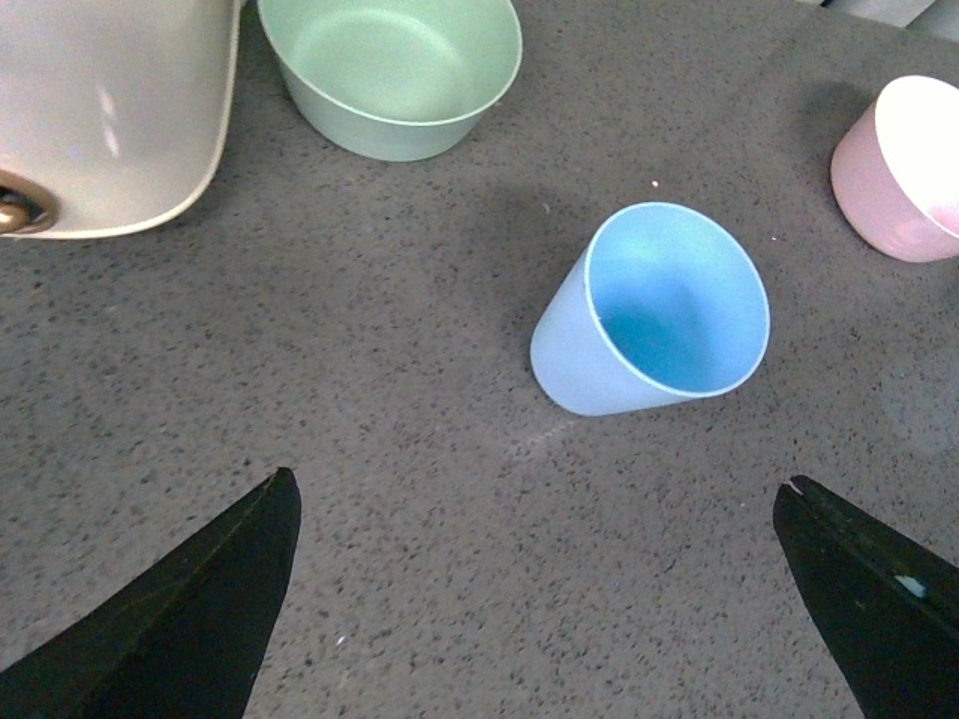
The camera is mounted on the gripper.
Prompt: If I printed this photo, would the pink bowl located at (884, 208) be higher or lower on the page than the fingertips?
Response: Higher.

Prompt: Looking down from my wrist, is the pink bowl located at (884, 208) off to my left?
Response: Nope.

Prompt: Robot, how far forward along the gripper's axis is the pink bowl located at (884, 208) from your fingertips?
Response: 27.1 cm.

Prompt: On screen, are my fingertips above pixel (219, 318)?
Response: Nope.

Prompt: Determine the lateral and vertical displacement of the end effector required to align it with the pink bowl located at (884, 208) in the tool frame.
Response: 23.0 cm right, 2.4 cm down.

